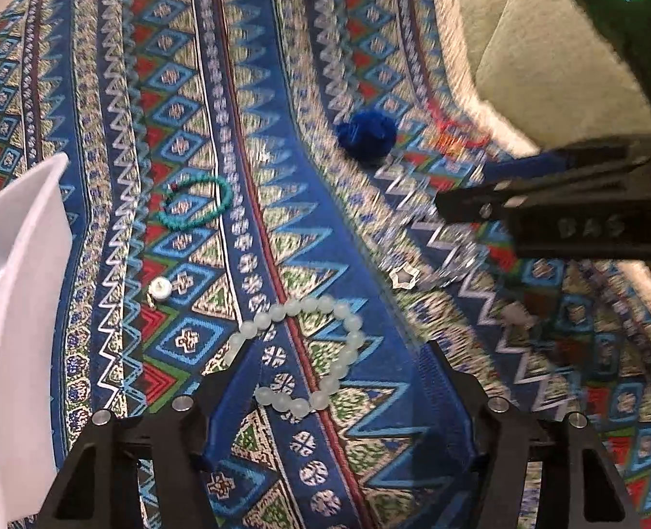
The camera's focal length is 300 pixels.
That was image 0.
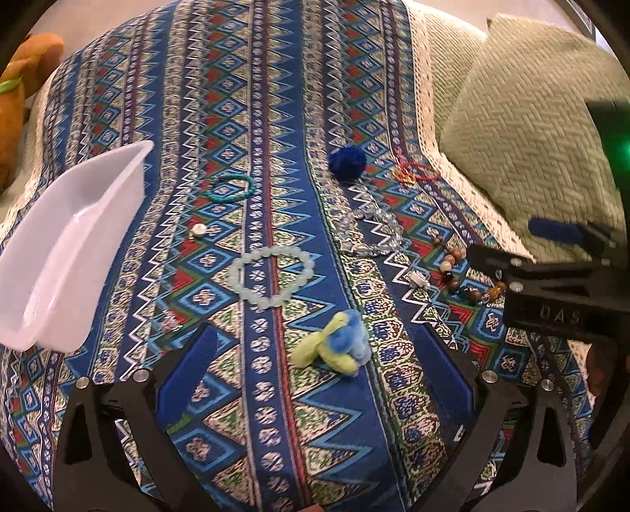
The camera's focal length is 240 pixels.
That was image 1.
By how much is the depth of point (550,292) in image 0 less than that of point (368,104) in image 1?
0.170 meters
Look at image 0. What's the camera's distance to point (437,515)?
0.080 meters
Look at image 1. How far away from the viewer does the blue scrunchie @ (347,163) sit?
0.249 meters
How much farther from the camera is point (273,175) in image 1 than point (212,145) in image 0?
0.050 meters
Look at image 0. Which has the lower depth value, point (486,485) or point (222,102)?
point (486,485)
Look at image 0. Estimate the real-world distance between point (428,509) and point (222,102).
0.312 meters
